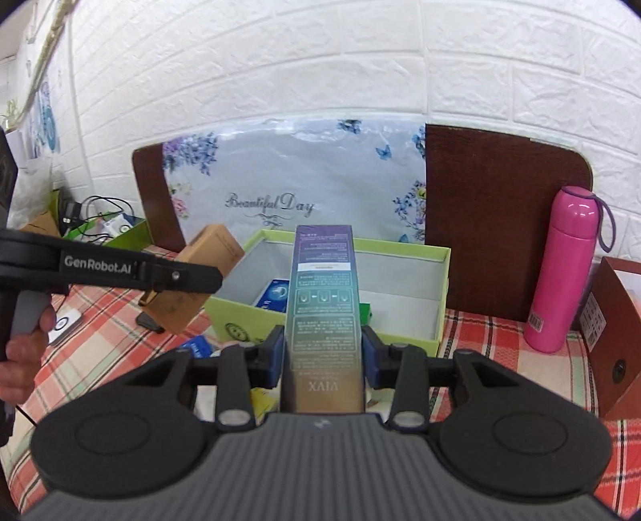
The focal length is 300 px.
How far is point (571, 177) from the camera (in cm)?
23.9
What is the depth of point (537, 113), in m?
0.241
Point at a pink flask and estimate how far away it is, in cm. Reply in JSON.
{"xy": [561, 273], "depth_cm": 24.6}
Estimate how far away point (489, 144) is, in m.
0.273
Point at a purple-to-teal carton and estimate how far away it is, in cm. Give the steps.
Position in the image: (323, 313)
Edge pixels: (286, 319), (360, 319)
Size in the image = 360 − 286 = 74 px
Physical size ≈ 3.4 cm
Depth = focal length × physical size ÷ size in the image = 300 × 3.4 ÷ 74 = 13.8 cm
